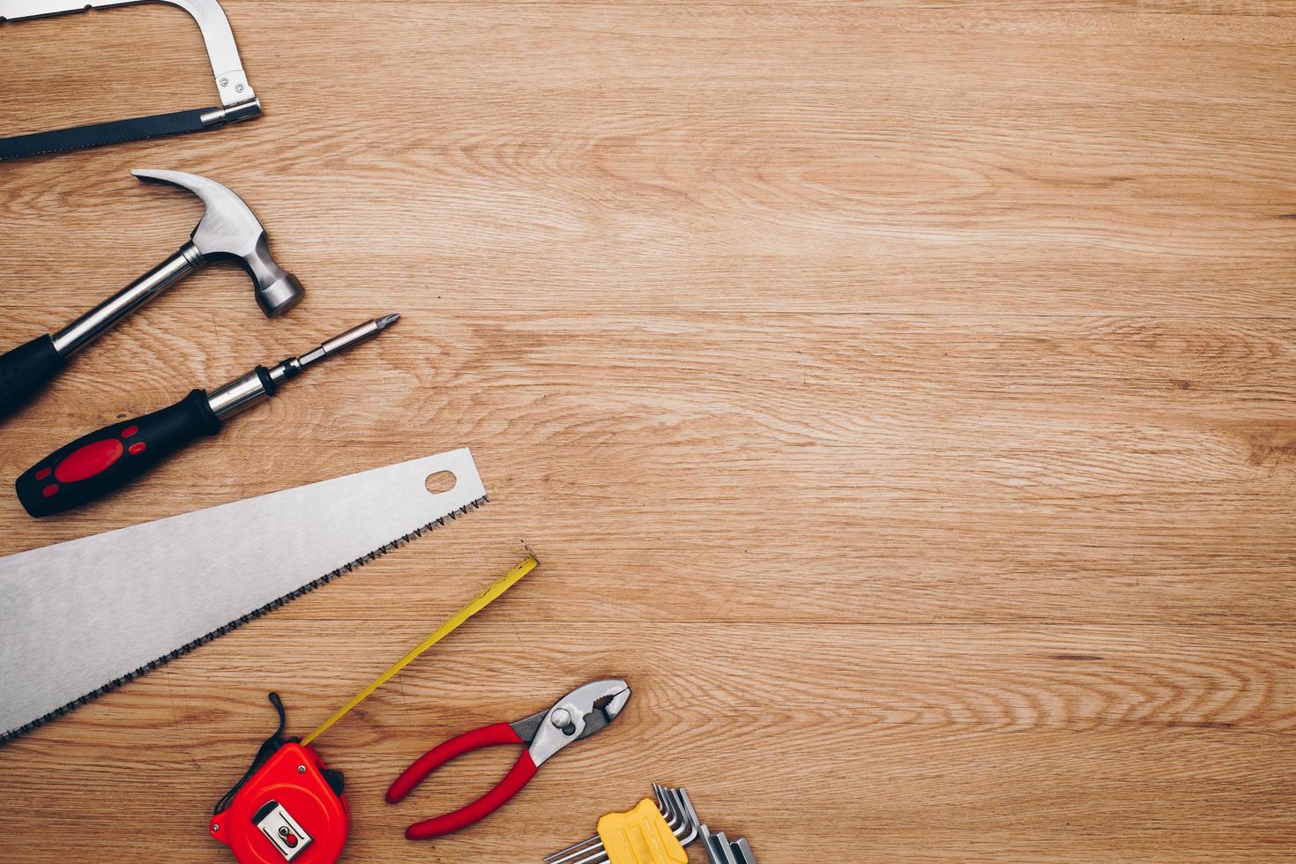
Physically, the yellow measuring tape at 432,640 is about 179 millimetres in length.
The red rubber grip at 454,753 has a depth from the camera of 580 millimetres.
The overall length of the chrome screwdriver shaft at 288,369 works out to 127 millimetres.
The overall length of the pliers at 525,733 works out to 162 millimetres.
